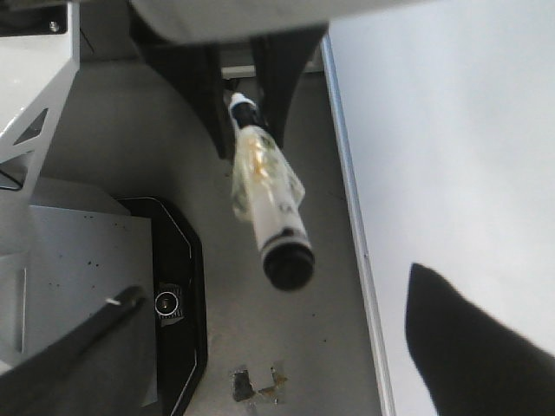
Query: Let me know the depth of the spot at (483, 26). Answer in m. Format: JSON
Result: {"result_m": 0.365}
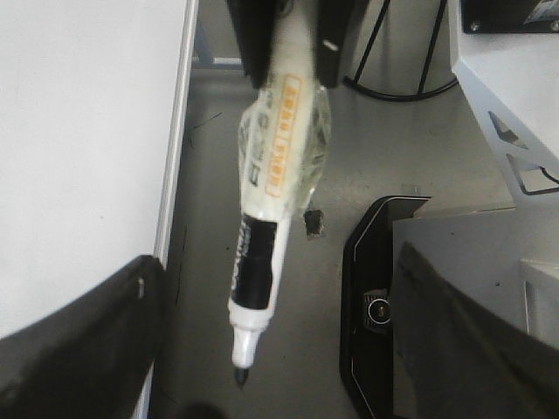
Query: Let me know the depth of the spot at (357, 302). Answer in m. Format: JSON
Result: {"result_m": 0.958}
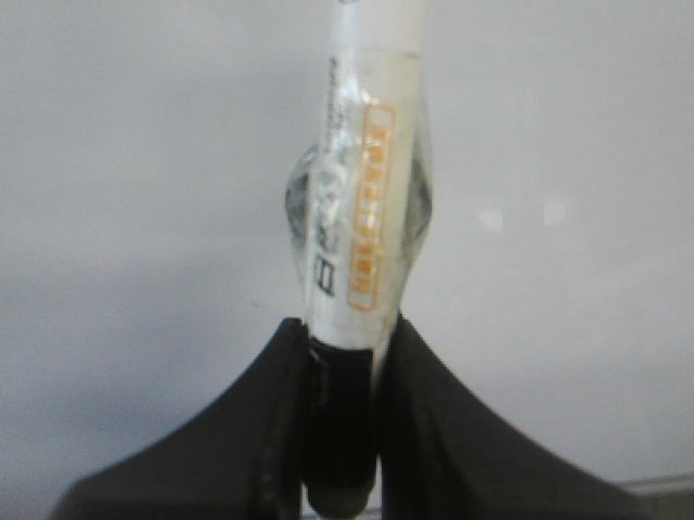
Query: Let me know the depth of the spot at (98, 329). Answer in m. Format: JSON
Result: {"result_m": 0.234}
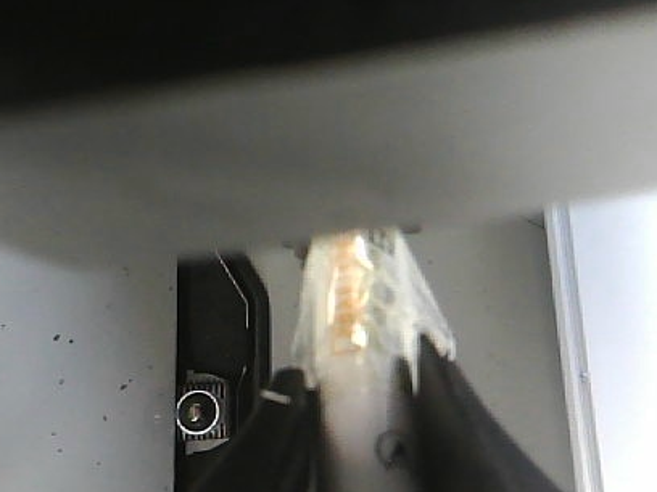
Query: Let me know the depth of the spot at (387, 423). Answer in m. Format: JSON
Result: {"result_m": 0.105}
